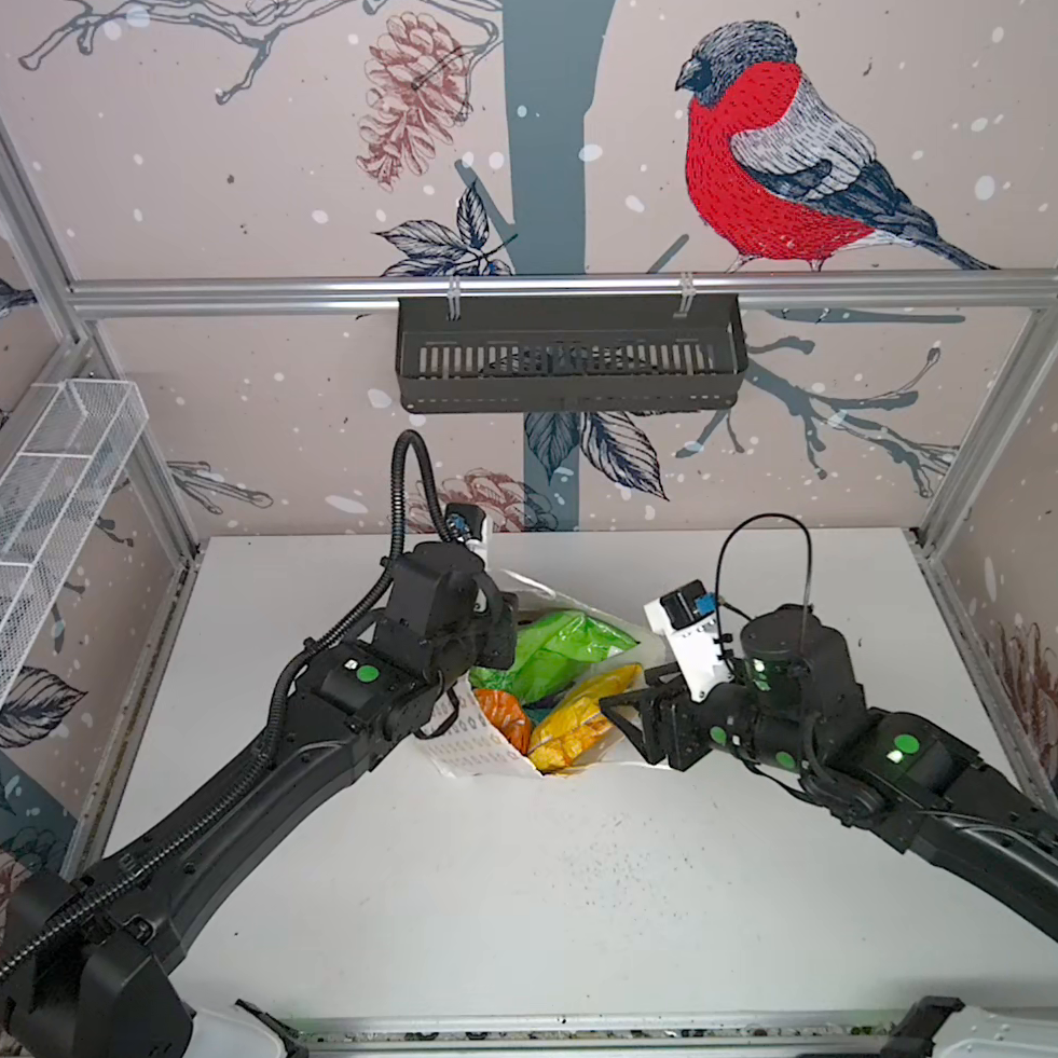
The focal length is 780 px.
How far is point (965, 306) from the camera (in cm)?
98.6
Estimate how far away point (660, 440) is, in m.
1.15
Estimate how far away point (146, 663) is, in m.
1.15
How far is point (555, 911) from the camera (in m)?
0.88
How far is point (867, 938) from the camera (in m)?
0.84
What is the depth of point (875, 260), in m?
0.94
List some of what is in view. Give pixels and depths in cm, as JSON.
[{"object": "black corrugated cable conduit", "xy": [155, 864], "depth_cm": 43.4}, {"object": "black hanging basket", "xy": [451, 359], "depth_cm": 95.0}, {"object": "aluminium frame crossbar", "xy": [681, 294], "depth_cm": 91.5}]
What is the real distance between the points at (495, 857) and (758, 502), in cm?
68.2
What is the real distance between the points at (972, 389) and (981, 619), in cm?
33.0
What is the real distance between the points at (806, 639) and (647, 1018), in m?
0.49
